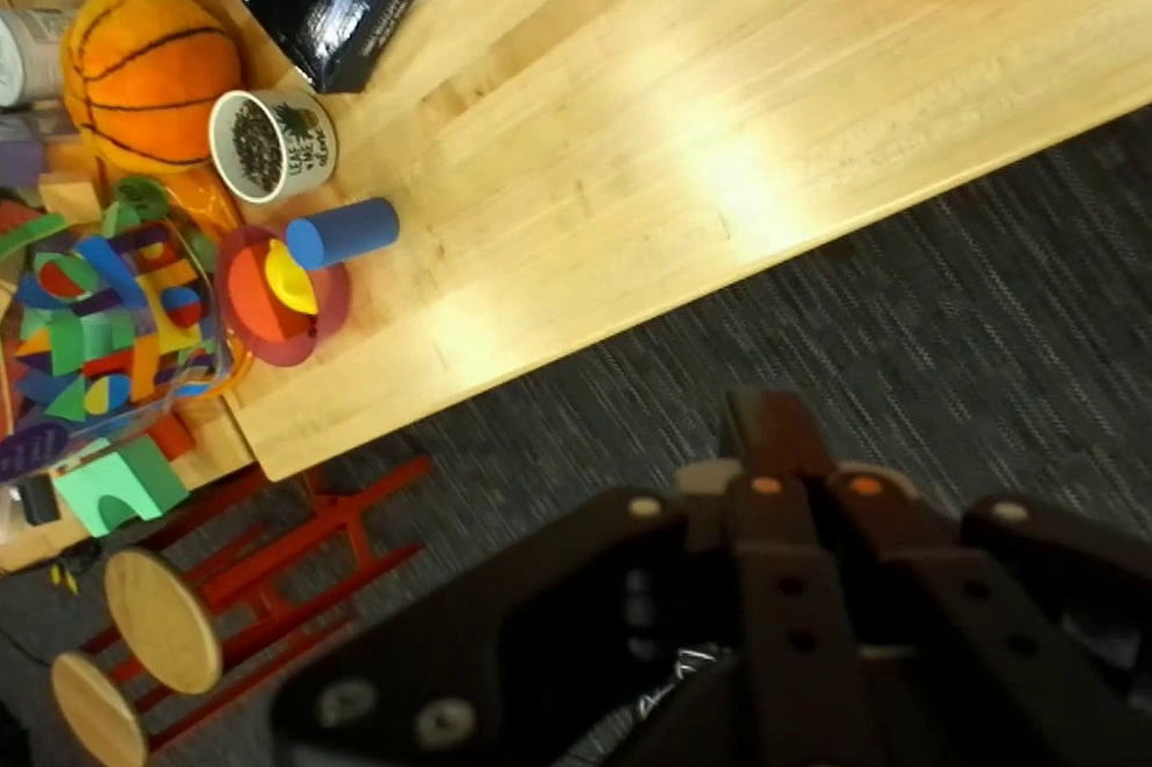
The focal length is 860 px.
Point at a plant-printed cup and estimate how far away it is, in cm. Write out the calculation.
Location: (274, 147)
Edge pixels: (209, 150), (337, 143)
Apparent size = √((337 - 209)² + (150 - 143)²) = 128 px
Physical size ≈ 9.9 cm
Distance = focal length · physical size / apparent size = 860 · 9.9 / 128 = 66.5 cm
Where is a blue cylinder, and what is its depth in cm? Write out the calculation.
Location: (342, 233)
Edge pixels: (288, 249), (398, 220)
Apparent size = √((398 - 288)² + (249 - 220)²) = 114 px
Physical size ≈ 8.4 cm
Distance = focal length · physical size / apparent size = 860 · 8.4 / 114 = 63.4 cm
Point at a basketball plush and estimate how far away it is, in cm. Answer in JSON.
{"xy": [150, 76], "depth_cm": 61.3}
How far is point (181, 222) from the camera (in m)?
0.722
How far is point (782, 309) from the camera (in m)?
1.651
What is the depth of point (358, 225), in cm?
62.7
